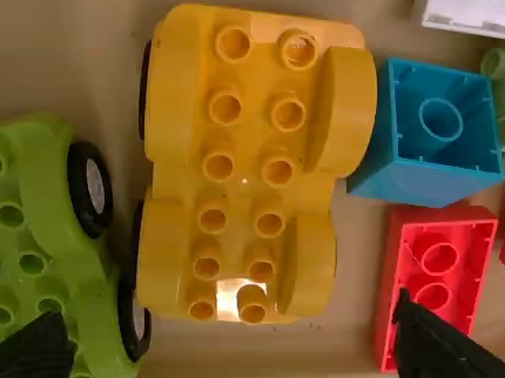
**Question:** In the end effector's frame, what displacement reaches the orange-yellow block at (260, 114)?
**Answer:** right 0.8 centimeters / up 3.1 centimeters / forward 4.5 centimeters

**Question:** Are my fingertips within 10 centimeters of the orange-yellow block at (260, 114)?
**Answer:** yes

